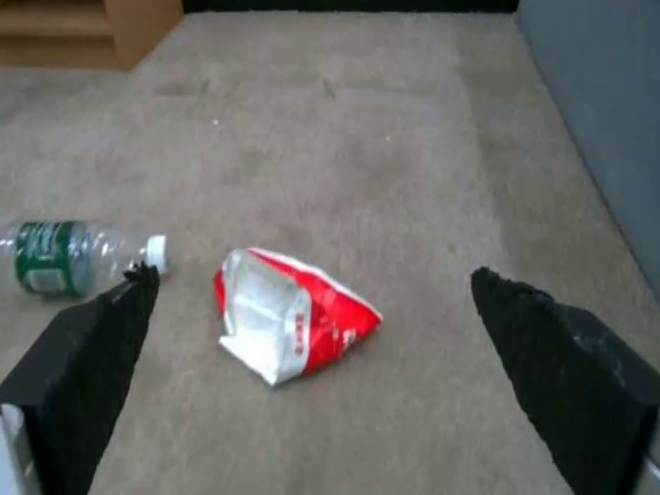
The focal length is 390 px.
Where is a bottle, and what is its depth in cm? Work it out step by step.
Pixel: (75, 252)
Opposite edges: (7, 260), (167, 257)
Size in the image = sqrt((167 - 7)**2 + (260 - 257)**2) = 160 px
Actual size ~ 15.7 cm
Distance from the camera = focal length * actual size / size in the image = 390 * 15.7 / 160 = 38.3 cm
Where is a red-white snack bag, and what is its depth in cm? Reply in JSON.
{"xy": [293, 315], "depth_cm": 33.2}
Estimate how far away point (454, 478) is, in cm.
28.7
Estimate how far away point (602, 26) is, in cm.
46.3
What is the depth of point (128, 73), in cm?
81.3
